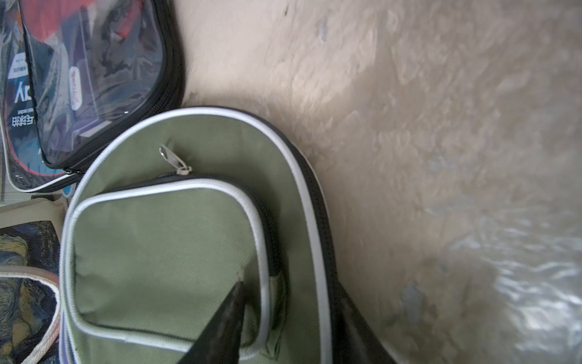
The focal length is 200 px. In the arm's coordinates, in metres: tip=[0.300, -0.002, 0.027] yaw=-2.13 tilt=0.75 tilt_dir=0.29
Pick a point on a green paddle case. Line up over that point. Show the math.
Green paddle case: pixel (164, 246)
Spot straight below the gripper: (289, 297)
Gap right in the image ~ -0.058 m
Gap up in the image ~ 0.019 m
Image right, in the arm's axes = (cos(yaw), sin(yaw)) = (cos(-2.13), sin(-2.13)) = (-0.531, -0.848)
Image up, in the arm's axes = (-sin(yaw), cos(yaw)) = (0.848, -0.531)
Move = gap right * image right + gap up * image up = -0.058 * (-0.531, -0.848) + 0.019 * (0.848, -0.531) = (0.047, 0.039) m
Goal = tip + move = (0.300, -0.002) + (0.047, 0.039) = (0.347, 0.037) m
Distance to move = sqrt(0.047**2 + 0.039**2) = 0.061 m
Lined up before moving (within 0.02 m)? 0.061 >= 0.02, so no
